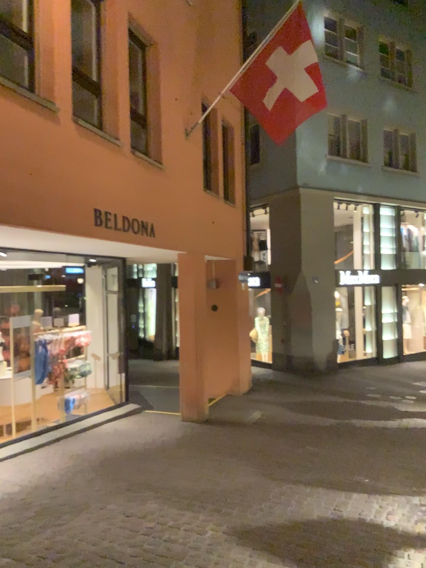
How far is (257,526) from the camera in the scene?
364cm

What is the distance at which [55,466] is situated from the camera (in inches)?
188

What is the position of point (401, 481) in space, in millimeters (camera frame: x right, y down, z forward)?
(1809, 1944, 4543)

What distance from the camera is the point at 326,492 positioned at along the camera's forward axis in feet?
14.0

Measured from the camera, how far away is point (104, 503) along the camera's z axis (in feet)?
12.8

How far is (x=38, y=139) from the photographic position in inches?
155

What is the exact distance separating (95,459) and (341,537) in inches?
103

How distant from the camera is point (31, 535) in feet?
11.0

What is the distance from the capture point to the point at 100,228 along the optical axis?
4664 mm

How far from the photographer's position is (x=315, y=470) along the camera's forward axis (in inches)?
188

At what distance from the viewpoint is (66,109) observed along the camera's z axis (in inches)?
170

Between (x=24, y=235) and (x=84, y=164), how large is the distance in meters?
0.97

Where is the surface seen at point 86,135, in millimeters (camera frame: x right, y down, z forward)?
(-1218, -1383, 4621)

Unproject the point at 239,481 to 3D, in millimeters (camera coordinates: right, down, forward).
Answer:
(259, 1912, 4469)

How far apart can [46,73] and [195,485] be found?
3.90 meters
